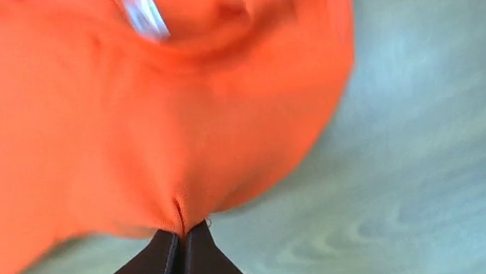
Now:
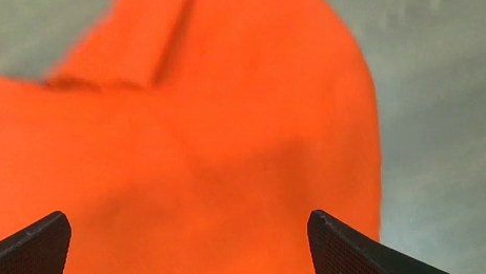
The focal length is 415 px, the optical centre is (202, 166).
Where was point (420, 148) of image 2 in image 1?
out of view
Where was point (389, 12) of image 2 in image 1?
out of view
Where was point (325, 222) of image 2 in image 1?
on the gripper
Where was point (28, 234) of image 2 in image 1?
on the gripper
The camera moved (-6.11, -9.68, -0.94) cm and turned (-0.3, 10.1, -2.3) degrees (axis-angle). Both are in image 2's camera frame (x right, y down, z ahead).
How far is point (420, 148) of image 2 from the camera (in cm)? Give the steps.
Match in image 1: out of view, so can't triangulate
Depth ≈ 26.0 cm
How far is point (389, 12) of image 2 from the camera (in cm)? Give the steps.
Match in image 1: out of view, so can't triangulate
Depth ≈ 25.8 cm
